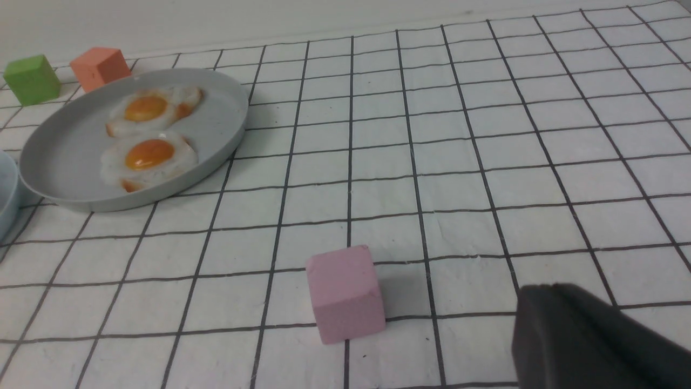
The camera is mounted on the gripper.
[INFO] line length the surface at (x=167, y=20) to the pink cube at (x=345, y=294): 44.1 cm
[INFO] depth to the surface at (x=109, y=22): 54.6 cm
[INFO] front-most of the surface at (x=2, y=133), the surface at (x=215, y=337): the surface at (x=215, y=337)
